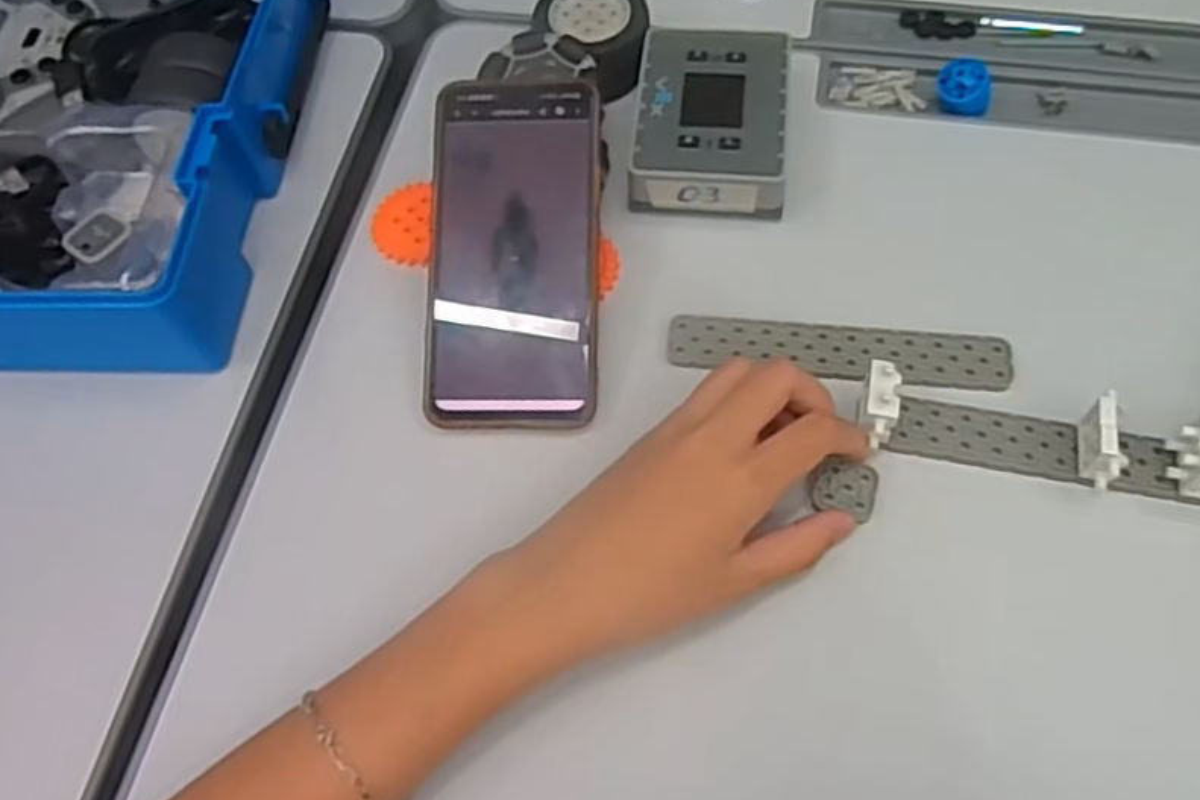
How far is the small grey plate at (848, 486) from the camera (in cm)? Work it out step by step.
Opposite edges: (808, 490), (877, 490)
Real span ≈ 2.9 cm
Apparent span = 877 − 808 = 69 px
Focal length ≈ 950 px
Depth = focal length × real span ÷ apparent span = 950 × 2.9 ÷ 69 = 39.9 cm
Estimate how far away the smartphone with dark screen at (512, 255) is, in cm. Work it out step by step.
Opposite edges: (519, 82), (510, 425)
Real span ≈ 15.6 cm
Apparent span = √((519 − 510)² + (425 − 82)²) = 343 px
Depth = focal length × real span ÷ apparent span = 950 × 15.6 ÷ 343 = 43.2 cm
